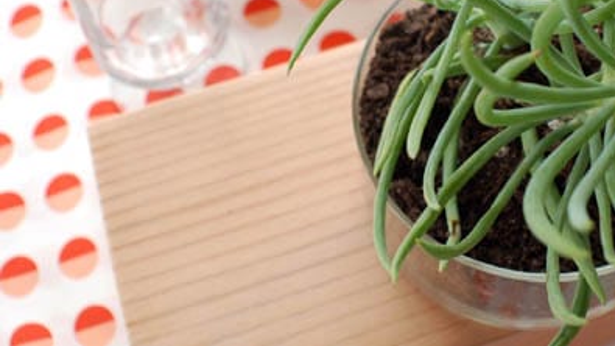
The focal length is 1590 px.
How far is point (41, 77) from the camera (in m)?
0.84
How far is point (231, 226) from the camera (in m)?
0.71
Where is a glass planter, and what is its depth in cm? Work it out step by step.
Pixel: (488, 279)
Edges: (357, 139), (600, 314)
Size in pixels = √((600 − 357)² + (314 − 139)²) = 299 px
Actual size ≈ 12.0 cm
Depth = focal length × actual size / size in pixels = 1590 × 12.0 / 299 = 63.8 cm
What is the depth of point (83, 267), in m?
0.78
